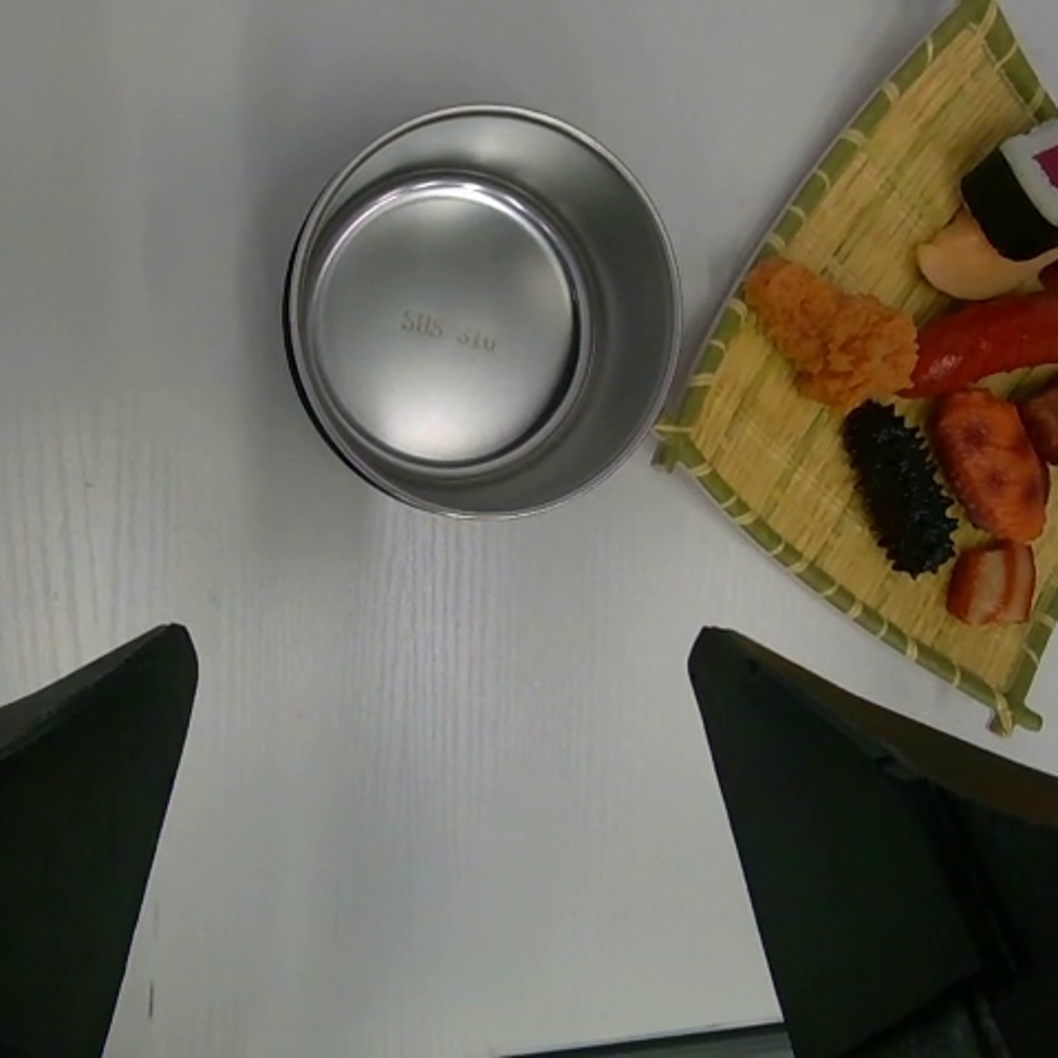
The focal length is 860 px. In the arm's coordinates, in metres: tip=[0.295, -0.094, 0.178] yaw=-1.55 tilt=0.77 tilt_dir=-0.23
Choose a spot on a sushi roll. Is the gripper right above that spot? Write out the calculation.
Sushi roll: pixel (1054, 181)
Where the gripper would land: (346, 532)
Offset right in the image ≈ 0.254 m
Offset up in the image ≈ 0.131 m
Image right, in the arm's axes = (cos(yaw), sin(yaw)) = (cos(-1.55), sin(-1.55)) = (0.021, -1.000)
Image up, in the arm's axes = (-sin(yaw), cos(yaw)) = (1.000, 0.021)
Move = offset right × image right + offset up × image up = 0.254 × (0.021, -1.000) + 0.131 × (1.000, 0.021) = (0.136, -0.251) m
Target = tip + move = (0.295, -0.094) + (0.136, -0.251) = (0.431, -0.345) m
Distance to move = √(0.136² + (-0.251)²) = 0.285 m
Lined up (within 0.02 m)? 0.285 ≥ 0.02, so no
